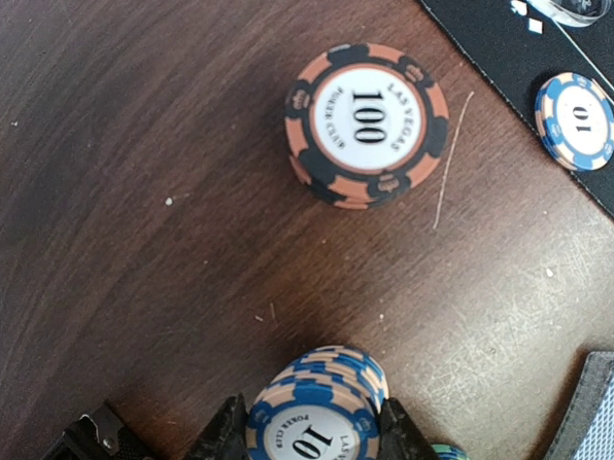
[request] Please compare the black mat @ <485, 21> and the surface at <338, 408> and say which is nearer to the camera.
[reply] surface at <338, 408>
[request] Give the depth of the surface at <301, 103> relative to the camera. (in centimetres) Digits only.
[reply] 8.0
[request] I want to know how far the surface at <106, 436> is from the camera. (in centimetres) Digits only.
[reply] 11.6
[request] i need the depth for the surface at <56, 301>
(in centimetres) Digits only.
[reply] 13.3
[request] If I drew a straight line from the black mat @ <485, 21> to the surface at <139, 267>, how long would it be, in centimetres? Digits only.
[reply] 17.2
[request] How far away from the viewer does the surface at <139, 267> sit, in centimetres? Digits only.
[reply] 12.8
[request] Please determine how far apart the surface at <338, 408> and the surface at <301, 103> are. (in centimetres) Digits only.
[reply] 7.6
[request] Kindly provide the distance between the surface at <106, 436> and the surface at <56, 301>. (in centimetres) Digits only.
[reply] 6.7
